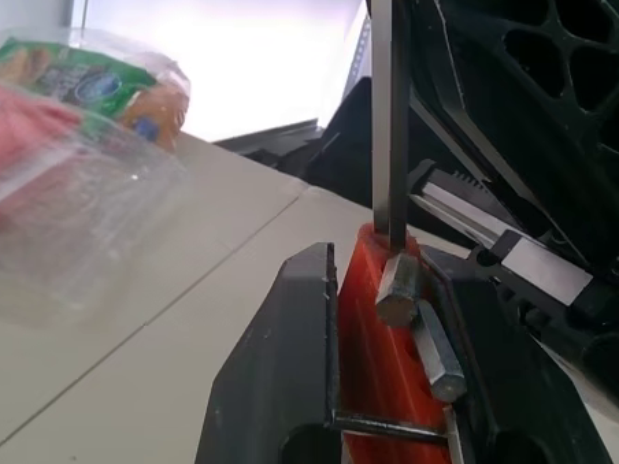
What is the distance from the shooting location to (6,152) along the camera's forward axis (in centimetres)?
40.2

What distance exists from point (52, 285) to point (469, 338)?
356mm

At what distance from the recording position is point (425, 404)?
0.07 meters

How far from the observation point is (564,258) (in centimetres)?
9.3

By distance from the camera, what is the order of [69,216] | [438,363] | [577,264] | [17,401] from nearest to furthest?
[438,363] < [577,264] < [17,401] < [69,216]

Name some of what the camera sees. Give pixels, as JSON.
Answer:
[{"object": "hex key holder", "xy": [384, 437]}]

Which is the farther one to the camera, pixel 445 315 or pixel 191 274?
pixel 191 274

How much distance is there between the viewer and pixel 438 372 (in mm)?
63

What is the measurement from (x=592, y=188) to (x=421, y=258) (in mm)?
26

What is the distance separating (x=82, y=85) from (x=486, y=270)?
606 millimetres

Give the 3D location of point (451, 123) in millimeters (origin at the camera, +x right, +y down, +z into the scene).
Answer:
(20, -16, 77)

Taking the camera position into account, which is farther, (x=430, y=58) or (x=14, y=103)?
(x=14, y=103)

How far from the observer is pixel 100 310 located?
0.38 m

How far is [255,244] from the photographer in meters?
0.52

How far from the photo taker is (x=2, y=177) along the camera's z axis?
38.6cm

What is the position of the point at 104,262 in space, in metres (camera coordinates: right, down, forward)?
(-0.153, 0.022, 0.409)

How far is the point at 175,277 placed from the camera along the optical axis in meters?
0.44
